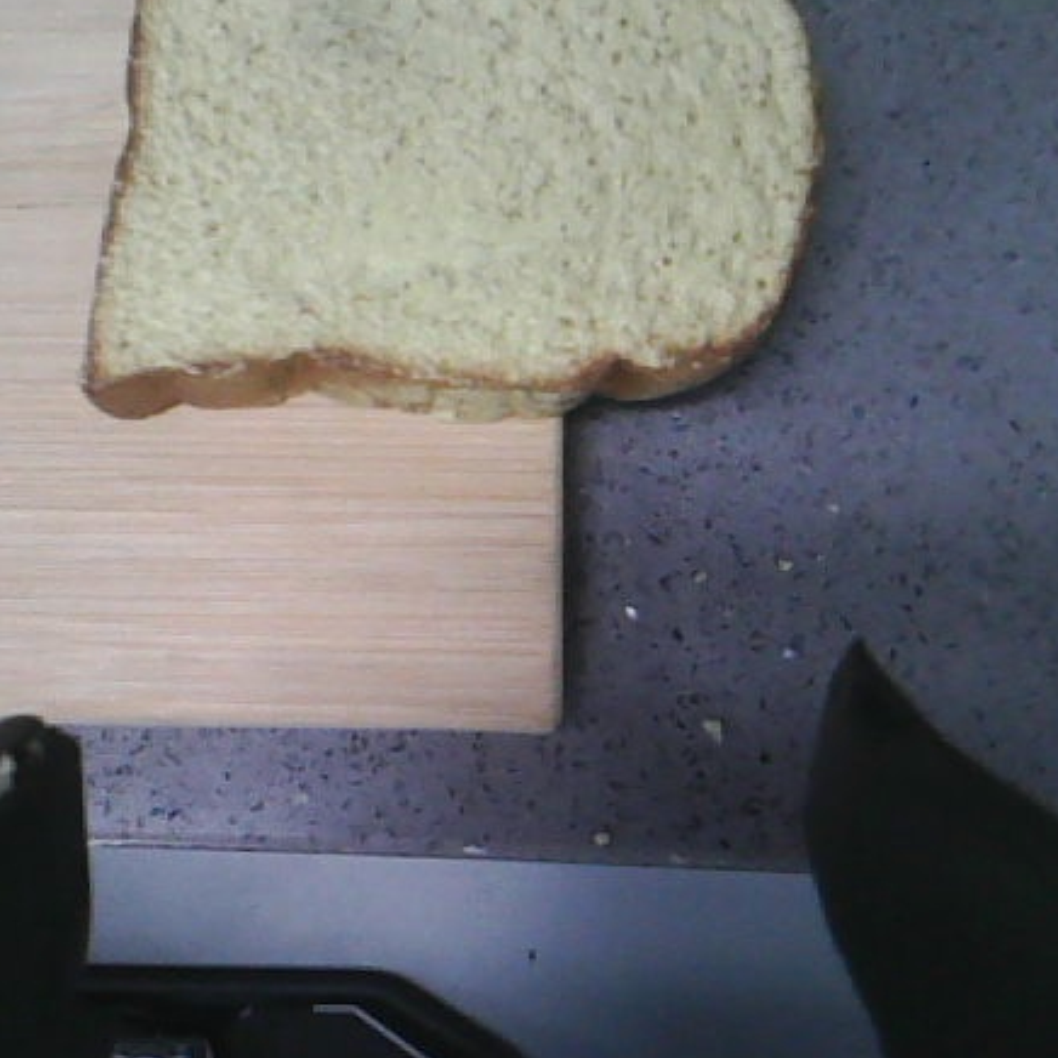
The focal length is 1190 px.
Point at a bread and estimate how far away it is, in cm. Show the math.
Pixel: (459, 166)
Endpoints: (119, 163), (813, 168)
Size in pixels = √((813 - 119)² + (168 - 163)²) = 694 px
Real size ≈ 13.9 cm
Depth = focal length · real size / size in pixels = 1190 · 13.9 / 694 = 23.8 cm
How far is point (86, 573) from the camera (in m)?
0.241
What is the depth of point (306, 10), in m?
0.256
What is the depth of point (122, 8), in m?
0.279
